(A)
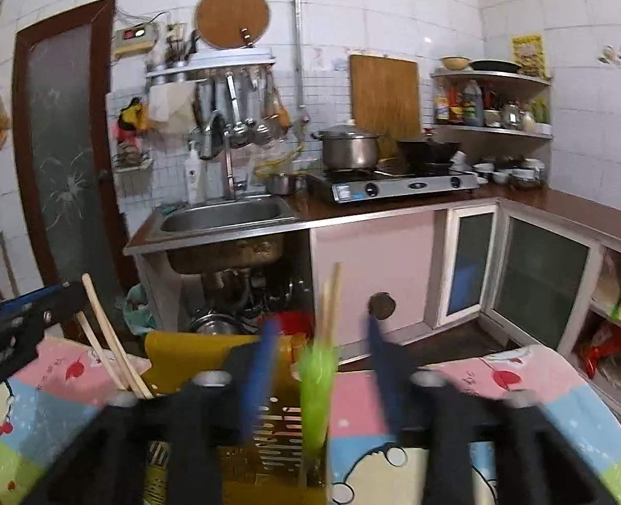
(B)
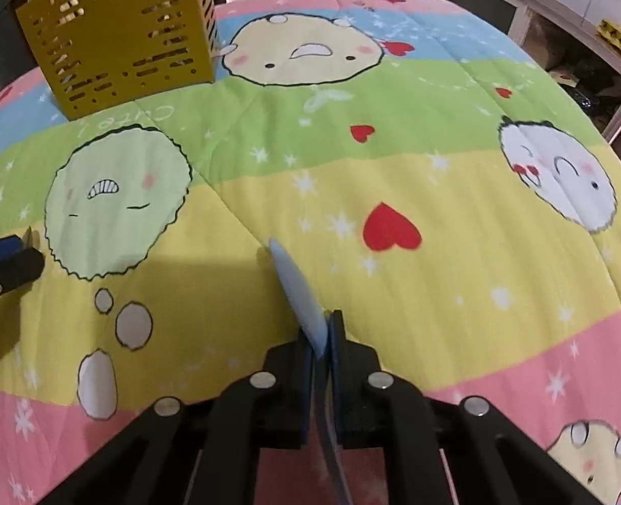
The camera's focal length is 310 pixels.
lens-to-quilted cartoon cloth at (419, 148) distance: 16.0 cm
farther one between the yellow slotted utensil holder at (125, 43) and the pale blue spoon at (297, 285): the yellow slotted utensil holder
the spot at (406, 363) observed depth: 11.5 cm
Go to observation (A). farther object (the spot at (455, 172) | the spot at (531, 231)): the spot at (455, 172)
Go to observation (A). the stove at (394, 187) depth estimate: 112.7 cm
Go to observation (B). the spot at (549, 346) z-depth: 11.0 cm
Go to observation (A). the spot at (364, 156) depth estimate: 115.9 cm
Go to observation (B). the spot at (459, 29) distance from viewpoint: 24.1 cm
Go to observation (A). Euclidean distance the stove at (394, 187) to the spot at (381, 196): 6.9 cm
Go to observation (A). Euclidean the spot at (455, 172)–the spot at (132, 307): 157.5 cm
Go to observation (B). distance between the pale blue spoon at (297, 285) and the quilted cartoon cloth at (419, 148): 10.8 cm
